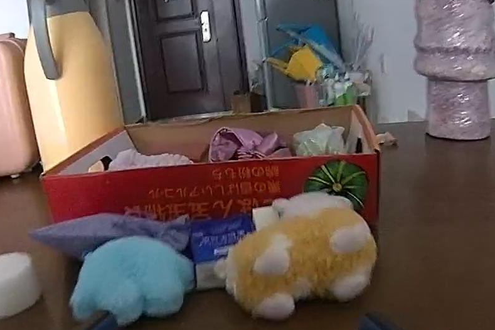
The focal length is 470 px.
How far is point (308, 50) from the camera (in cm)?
270.3
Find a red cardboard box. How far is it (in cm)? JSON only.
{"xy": [214, 189], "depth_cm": 42.0}
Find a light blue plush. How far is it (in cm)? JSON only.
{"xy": [135, 280], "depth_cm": 31.8}
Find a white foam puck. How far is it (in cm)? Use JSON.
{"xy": [5, 283], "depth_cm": 33.2}
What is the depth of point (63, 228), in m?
0.377
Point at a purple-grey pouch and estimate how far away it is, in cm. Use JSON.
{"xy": [107, 229], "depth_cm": 37.2}
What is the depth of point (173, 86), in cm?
489.6
